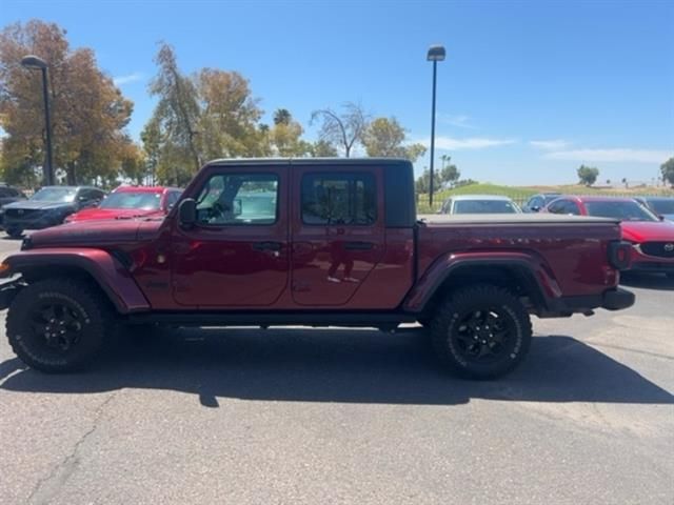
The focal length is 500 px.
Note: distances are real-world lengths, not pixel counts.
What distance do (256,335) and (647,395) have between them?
3942mm

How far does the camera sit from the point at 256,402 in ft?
13.2

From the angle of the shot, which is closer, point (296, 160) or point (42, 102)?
point (296, 160)

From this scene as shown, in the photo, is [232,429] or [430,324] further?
[430,324]

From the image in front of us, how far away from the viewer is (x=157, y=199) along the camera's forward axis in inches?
453

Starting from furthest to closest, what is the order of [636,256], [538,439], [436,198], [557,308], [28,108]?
[436,198] → [28,108] → [636,256] → [557,308] → [538,439]

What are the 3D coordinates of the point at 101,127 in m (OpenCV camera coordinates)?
(-13.84, -7.34, 29.39)

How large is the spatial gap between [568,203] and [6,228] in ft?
51.3

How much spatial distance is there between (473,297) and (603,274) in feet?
3.95

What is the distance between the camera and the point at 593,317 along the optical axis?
6.79 meters

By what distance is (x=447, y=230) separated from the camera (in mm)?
4414

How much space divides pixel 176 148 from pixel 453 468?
3261cm

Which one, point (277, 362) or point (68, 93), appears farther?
point (68, 93)

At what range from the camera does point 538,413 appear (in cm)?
388

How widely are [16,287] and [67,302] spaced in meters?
0.61

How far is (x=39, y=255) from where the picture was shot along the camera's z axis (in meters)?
4.45

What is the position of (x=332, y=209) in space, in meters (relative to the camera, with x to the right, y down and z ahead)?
(-0.04, -0.38, 4.51)

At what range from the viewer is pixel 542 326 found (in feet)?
20.7

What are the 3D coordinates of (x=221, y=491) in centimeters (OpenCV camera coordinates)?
(-65, 136, 283)

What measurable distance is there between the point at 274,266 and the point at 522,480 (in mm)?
2550

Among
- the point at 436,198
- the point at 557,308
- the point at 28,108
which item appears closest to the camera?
the point at 557,308

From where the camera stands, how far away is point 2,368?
15.5 feet

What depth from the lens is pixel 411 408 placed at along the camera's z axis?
3.95 m
